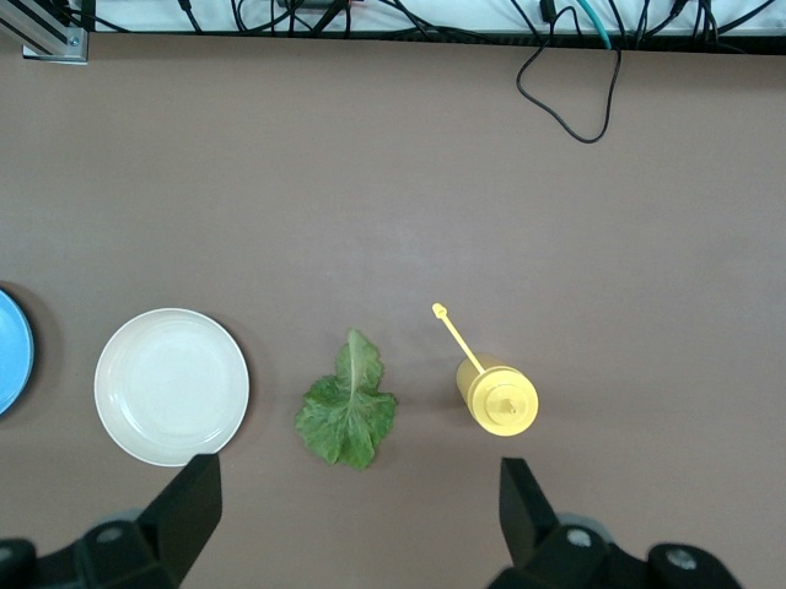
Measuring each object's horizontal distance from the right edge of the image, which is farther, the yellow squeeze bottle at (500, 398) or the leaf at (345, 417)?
The leaf
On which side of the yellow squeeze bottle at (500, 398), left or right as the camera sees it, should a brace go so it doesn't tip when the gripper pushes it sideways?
Right
